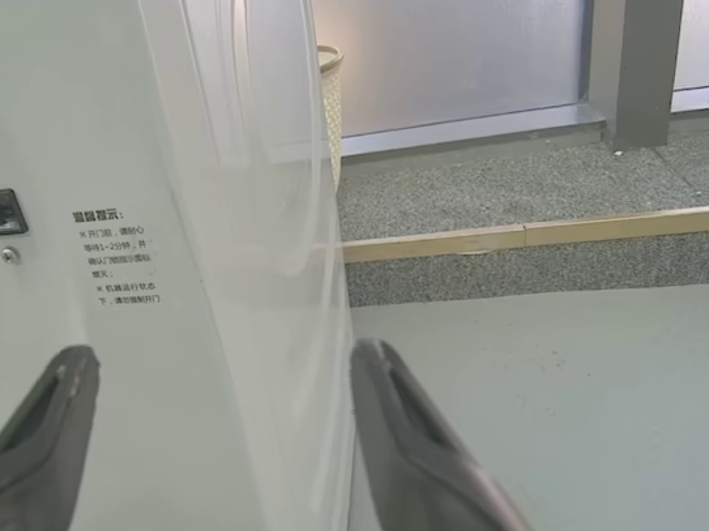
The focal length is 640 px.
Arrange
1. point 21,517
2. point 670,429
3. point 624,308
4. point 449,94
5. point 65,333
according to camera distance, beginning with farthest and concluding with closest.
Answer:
point 449,94 > point 624,308 > point 670,429 > point 65,333 > point 21,517

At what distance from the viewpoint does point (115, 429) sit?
31.6 cm

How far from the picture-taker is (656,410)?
804mm

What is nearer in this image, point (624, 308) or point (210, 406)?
point (210, 406)

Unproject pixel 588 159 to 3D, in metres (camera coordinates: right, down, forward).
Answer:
(0.368, -0.171, 1.136)

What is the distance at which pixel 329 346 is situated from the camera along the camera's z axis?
1.974 ft

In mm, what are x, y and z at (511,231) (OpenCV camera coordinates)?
(216, -48, 986)

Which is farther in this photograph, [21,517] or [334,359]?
[334,359]

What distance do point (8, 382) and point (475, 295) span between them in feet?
2.611

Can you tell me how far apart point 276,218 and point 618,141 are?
889 millimetres

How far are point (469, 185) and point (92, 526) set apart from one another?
86.8 cm

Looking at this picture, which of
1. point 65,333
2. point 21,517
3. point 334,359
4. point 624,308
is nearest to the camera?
point 21,517

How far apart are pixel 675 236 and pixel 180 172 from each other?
2.908 feet

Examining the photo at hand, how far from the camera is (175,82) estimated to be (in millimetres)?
245

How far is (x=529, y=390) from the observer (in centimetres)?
85.2

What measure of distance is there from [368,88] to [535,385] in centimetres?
63.1

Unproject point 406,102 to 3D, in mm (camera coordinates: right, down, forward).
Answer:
(89, -302, 1237)

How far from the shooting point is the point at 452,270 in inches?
40.03

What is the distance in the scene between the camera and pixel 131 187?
9.83 inches

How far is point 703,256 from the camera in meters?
0.992

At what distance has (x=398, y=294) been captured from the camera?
103.6 centimetres

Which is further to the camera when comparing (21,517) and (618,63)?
(618,63)

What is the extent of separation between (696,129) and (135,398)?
1129 mm
